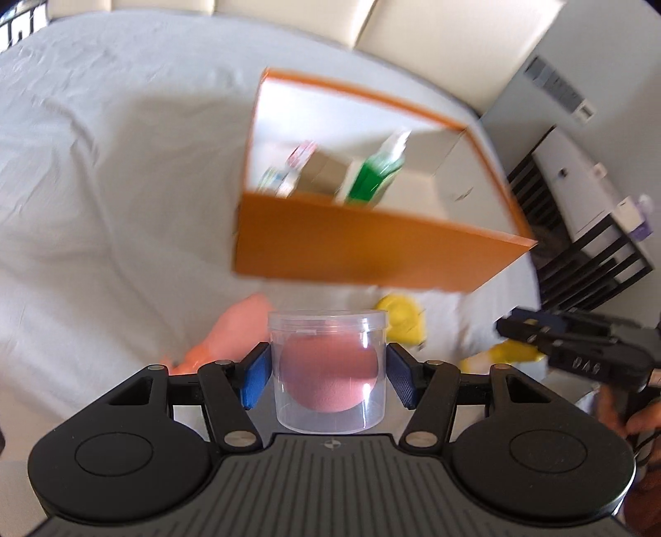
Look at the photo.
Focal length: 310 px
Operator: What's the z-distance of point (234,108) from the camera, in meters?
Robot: about 0.418 meters
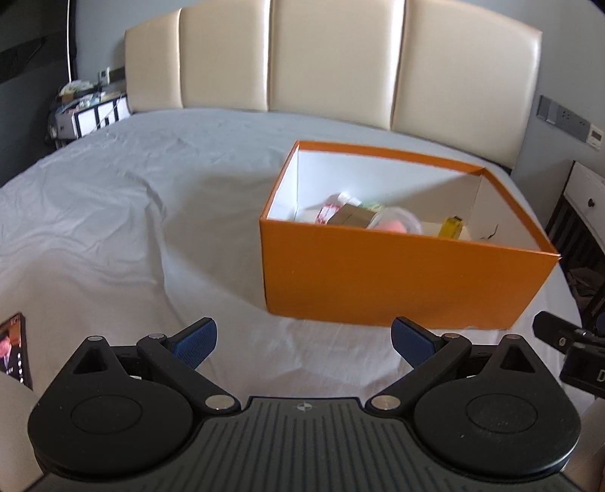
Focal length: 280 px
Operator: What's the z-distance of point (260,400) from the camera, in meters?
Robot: about 0.061 meters
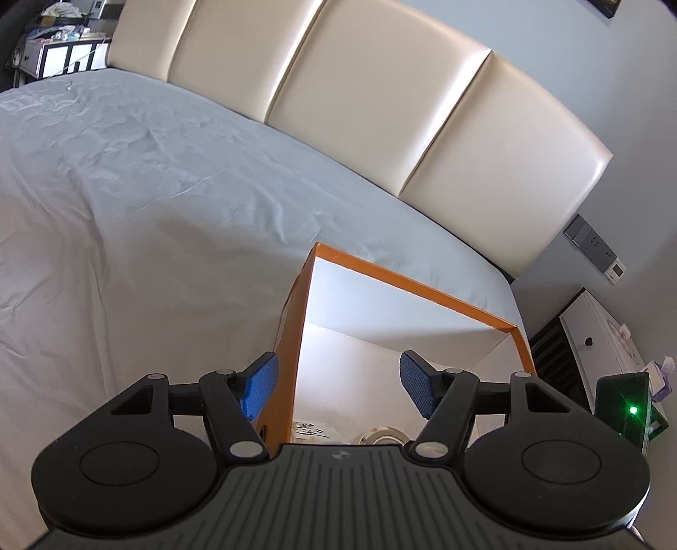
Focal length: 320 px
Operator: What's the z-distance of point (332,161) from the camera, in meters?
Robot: about 0.858 meters
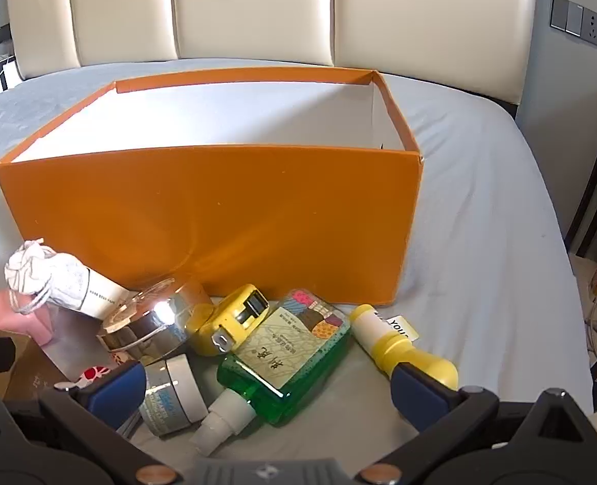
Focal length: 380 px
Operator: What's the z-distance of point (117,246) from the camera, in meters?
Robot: about 0.253 meters
